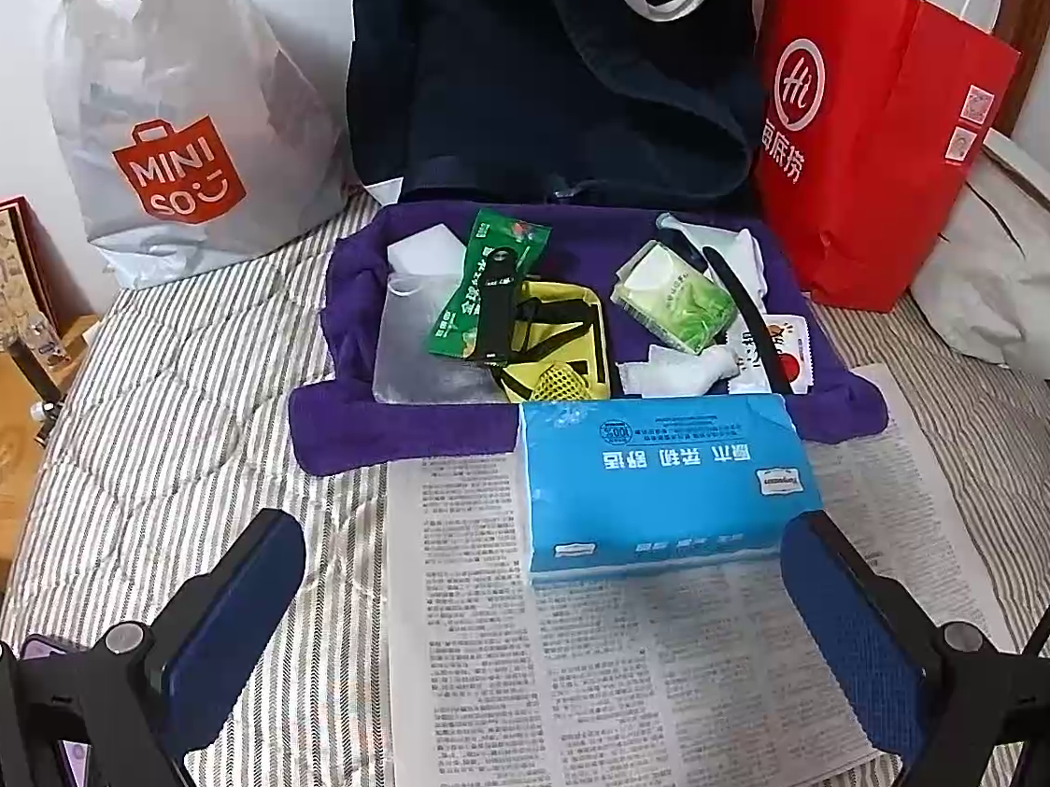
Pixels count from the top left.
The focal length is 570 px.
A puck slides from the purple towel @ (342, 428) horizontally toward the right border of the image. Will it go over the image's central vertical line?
yes
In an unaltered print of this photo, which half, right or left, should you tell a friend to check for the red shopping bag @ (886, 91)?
right
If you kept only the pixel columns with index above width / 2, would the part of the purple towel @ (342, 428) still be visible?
no
